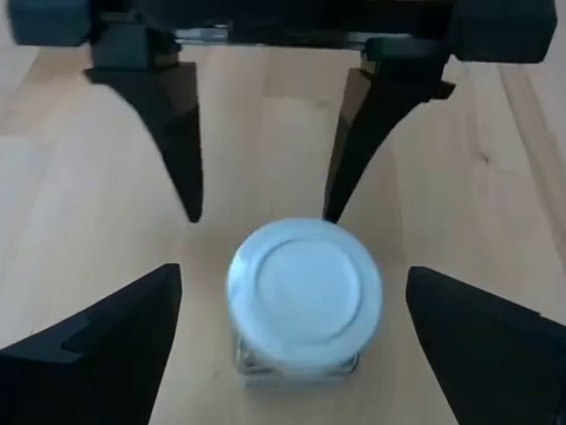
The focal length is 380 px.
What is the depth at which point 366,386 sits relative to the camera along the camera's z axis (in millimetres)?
198

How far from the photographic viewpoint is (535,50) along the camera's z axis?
12.3cm

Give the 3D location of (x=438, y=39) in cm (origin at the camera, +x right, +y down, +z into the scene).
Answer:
(5.1, -5.7, 13.1)

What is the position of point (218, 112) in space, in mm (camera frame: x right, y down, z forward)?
(-48, -73, 280)

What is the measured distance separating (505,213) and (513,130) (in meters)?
0.076

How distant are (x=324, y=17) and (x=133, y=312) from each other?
0.112 meters

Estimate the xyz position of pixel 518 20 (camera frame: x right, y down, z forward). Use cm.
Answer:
(7.0, -5.7, 12.0)

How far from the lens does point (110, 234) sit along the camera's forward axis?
22.5cm

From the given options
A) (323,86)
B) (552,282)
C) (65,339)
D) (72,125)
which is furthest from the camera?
(323,86)

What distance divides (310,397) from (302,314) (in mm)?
108

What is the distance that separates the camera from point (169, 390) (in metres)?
0.187

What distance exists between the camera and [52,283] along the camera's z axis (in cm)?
20.7

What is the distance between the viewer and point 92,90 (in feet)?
0.921

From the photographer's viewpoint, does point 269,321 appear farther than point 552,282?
No

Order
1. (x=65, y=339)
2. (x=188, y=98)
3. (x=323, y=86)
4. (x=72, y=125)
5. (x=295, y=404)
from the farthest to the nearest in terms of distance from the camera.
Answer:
(x=323, y=86) > (x=72, y=125) > (x=295, y=404) > (x=188, y=98) > (x=65, y=339)

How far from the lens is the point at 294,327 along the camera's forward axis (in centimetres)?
10.5

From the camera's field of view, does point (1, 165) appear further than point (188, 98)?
Yes

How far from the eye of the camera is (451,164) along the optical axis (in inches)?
10.82

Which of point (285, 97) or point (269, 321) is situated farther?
point (285, 97)

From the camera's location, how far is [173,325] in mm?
97

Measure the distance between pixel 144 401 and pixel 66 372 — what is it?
0.032 metres

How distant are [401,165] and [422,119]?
1.91 inches

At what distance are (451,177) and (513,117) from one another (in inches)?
3.31
